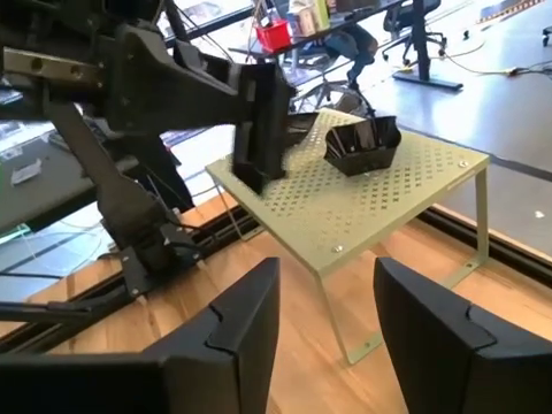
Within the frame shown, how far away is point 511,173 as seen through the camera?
1910 millimetres

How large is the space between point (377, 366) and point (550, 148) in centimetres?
218.0

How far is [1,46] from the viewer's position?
0.545 ft

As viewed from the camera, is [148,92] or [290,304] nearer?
[148,92]

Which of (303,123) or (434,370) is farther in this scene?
(303,123)

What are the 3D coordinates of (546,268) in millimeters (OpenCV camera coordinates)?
(313, 71, 409)

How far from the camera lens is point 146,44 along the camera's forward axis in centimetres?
20.7

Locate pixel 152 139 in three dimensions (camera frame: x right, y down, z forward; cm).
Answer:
(-32.8, -18.0, 100.9)

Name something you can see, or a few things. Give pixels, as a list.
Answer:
- plate (298, 129)

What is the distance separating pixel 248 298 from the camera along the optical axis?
0.08 m

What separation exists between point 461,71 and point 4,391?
146.29 inches

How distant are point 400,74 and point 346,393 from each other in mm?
3575

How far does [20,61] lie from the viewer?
0.17 m

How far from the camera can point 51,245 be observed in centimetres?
268.3

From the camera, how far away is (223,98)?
21.1 centimetres

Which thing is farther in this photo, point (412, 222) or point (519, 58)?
point (519, 58)

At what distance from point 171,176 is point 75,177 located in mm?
238

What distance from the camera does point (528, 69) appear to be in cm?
281.1
